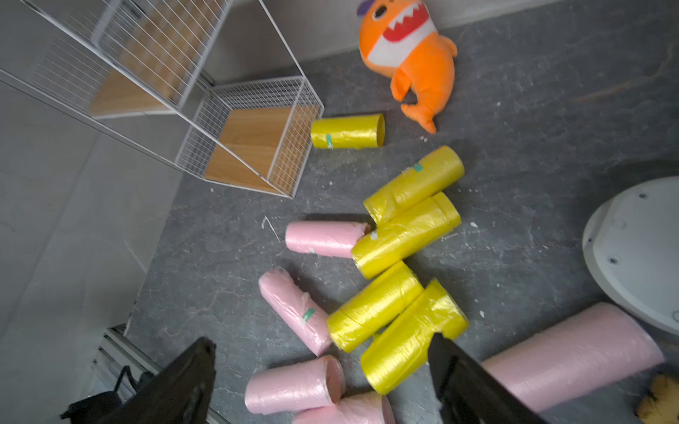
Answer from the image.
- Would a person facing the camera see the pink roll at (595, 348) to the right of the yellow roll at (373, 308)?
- no
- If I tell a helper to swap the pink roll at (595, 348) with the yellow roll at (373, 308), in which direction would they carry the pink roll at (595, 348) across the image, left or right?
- left
